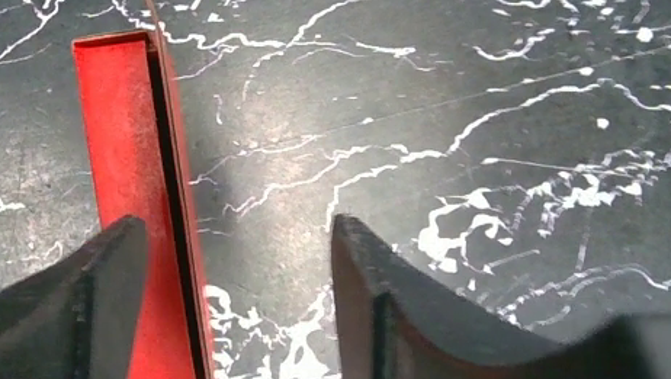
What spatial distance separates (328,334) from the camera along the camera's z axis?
0.30 meters

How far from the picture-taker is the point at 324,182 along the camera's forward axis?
0.29 m

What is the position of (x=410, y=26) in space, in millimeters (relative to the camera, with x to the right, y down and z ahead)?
(34, -76, 293)

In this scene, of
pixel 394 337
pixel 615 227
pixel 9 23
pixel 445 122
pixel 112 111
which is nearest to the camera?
pixel 394 337

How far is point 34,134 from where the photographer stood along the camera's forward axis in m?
0.26

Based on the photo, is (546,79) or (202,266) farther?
(546,79)

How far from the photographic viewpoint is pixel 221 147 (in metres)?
0.28

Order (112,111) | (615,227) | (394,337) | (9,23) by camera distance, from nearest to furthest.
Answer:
1. (394,337)
2. (112,111)
3. (9,23)
4. (615,227)

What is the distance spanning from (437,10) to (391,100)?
0.05 metres

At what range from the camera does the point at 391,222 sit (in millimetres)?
300

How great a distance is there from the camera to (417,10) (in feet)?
0.96

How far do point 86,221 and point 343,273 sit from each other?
18.5cm

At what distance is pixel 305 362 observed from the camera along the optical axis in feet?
0.97

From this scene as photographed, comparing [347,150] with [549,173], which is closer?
[347,150]

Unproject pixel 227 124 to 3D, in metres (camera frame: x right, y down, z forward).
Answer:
(-0.049, -0.029, 0.278)

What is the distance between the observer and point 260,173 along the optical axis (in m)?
0.28

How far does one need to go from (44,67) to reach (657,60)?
0.29m

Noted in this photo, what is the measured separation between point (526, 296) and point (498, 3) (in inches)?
5.56

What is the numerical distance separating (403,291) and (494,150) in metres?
0.23

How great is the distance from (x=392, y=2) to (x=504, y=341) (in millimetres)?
241

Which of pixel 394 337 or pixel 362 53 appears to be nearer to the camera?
pixel 394 337

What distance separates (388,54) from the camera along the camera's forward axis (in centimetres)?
29.2

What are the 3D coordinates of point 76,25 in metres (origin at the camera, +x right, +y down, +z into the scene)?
(-0.112, -0.071, 0.259)
